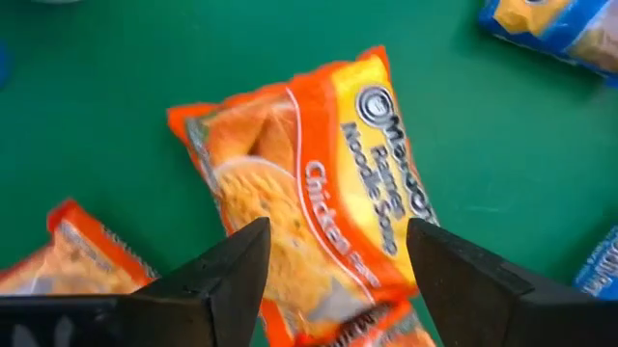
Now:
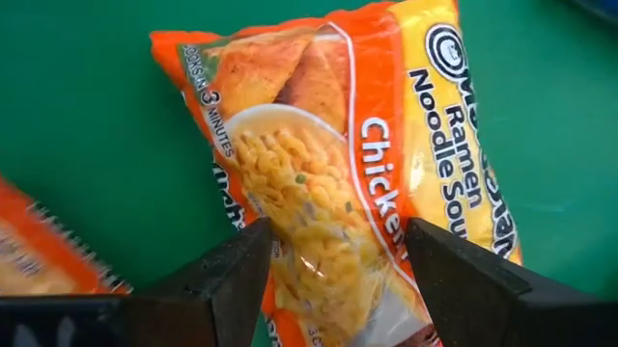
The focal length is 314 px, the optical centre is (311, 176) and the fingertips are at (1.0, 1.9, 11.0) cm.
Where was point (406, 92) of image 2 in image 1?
[338, 140]
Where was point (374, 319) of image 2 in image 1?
[326, 302]
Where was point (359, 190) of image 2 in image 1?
[306, 212]
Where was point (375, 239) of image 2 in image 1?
[319, 246]
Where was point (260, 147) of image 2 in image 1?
[237, 186]
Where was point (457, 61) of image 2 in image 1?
[382, 111]
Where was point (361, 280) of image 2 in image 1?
[312, 275]
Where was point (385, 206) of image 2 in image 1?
[325, 223]
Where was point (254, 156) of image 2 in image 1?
[233, 191]
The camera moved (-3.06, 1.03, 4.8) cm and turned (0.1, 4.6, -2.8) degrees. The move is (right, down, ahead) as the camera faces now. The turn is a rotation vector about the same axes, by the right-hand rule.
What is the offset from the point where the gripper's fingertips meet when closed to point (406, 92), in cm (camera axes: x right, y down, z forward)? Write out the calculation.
Match in image 1: (338, 140)
Lens distortion: small
Without the rotation = (338, 140) rotated by (-0.1, -4.6, 2.8) degrees = (314, 141)
Shift in x = 314 − 406 = -92 px
Pixels from centre = 314 − 311 = 3 px
Depth = (focal length × move right − pixels from centre × move ahead) ÷ shift = (314 × (-3.06) − 3 × 4.8) ÷ (-92) = (-960.84 − 14.4) ÷ (-92) = -975.24 ÷ (-92) = 10.6 cm
Right of the camera = (x − centre x) × depth ÷ focal length = (406 − 311) × 10.6 ÷ 314 = 3.2 cm
Down from the camera = (y − centre y) × depth ÷ focal length = (92 − 176) × 10.6 ÷ 314 = -2.8 cm
Offset = (right, down, depth) − fingertips = (3.2, -2.8, 10.6) − (1.0, 1.9, 11.0) = (2.2, -4.7, -0.4) cm
Between the fingers? no
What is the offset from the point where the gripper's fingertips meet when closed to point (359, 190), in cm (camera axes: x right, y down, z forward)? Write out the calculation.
Match in image 1: (306, 212)
Lens distortion: small
Without the rotation = (306, 212) rotated by (-0.1, -4.6, 2.8) degrees = (279, 212)
Shift in x = 279 − 359 = -80 px
Pixels from centre = 279 − 311 = -32 px
Depth = (focal length × move right − pixels from centre × move ahead) ÷ shift = (314 × (-3.06) − (-32) × 4.8) ÷ (-80) = (-960.84 − (-153.6)) ÷ (-80) = -807.24 ÷ (-80) = 10.1 cm
Right of the camera = (x − centre x) × depth ÷ focal length = (359 − 311) × 10.1 ÷ 314 = 1.5 cm
Down from the camera = (y − centre y) × depth ÷ focal length = (190 − 176) × 10.1 ÷ 314 = 0.5 cm
Offset = (right, down, depth) − fingertips = (1.5, 0.5, 10.1) − (1.0, 1.9, 11.0) = (0.5, -1.4, -0.9) cm
Between the fingers? maybe
